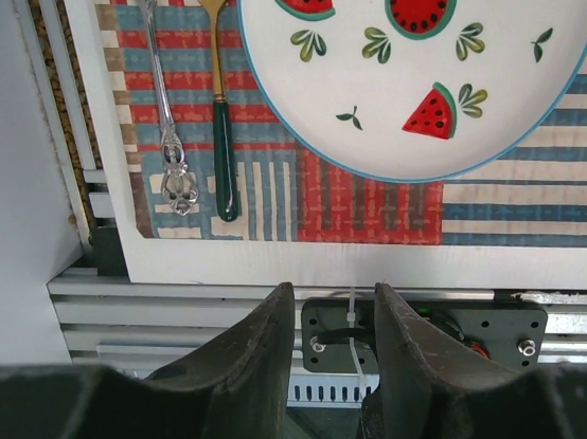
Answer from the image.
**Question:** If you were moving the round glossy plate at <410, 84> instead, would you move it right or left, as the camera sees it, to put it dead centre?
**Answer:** Left

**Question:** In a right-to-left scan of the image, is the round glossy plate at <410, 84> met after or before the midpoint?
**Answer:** Before

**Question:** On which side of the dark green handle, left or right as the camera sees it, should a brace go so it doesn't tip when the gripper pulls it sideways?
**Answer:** Right

